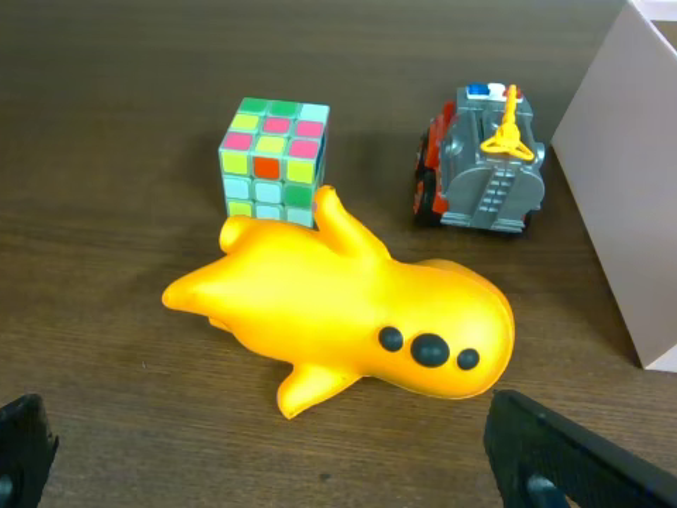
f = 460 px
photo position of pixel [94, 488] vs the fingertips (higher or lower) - Lower.
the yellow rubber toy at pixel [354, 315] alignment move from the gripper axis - Right by 3 cm; down by 3 cm.
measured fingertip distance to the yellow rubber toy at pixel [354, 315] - 10 cm.
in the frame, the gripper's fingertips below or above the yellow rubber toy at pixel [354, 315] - Below.
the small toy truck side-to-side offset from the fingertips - Right by 10 cm.
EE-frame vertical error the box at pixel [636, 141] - Up by 2 cm.
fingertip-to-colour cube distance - 19 cm.
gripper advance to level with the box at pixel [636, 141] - 17 cm.
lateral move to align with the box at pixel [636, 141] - Right by 19 cm.
